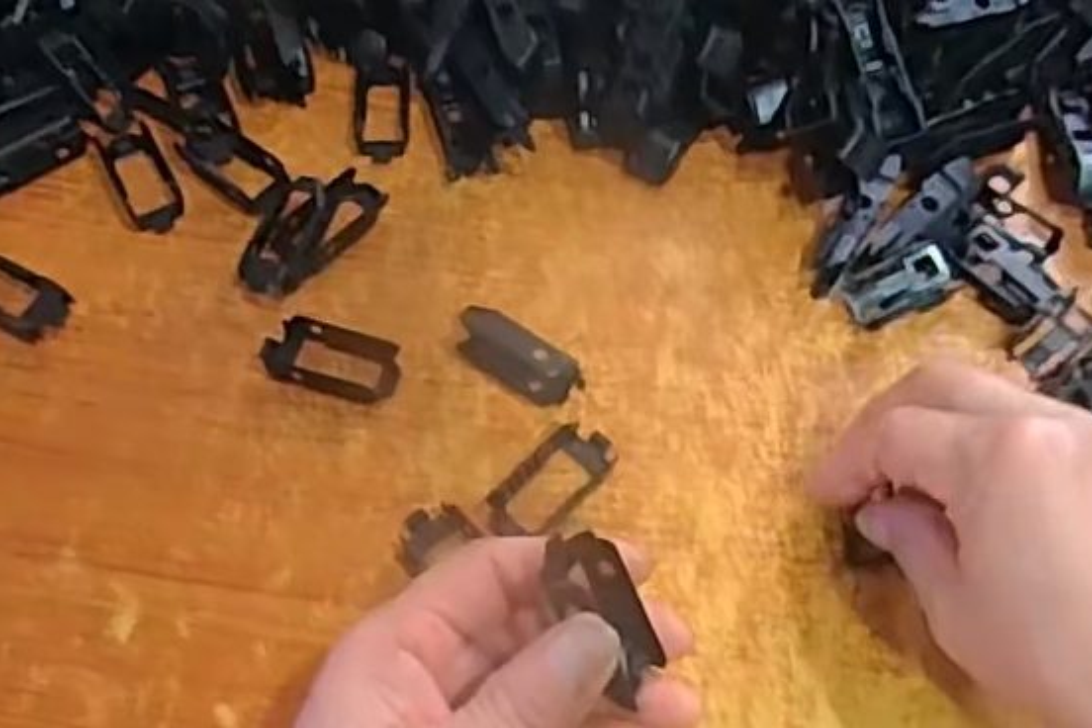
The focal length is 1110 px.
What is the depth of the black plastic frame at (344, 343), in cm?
40.6
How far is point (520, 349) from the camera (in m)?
0.391
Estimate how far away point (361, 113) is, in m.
0.464
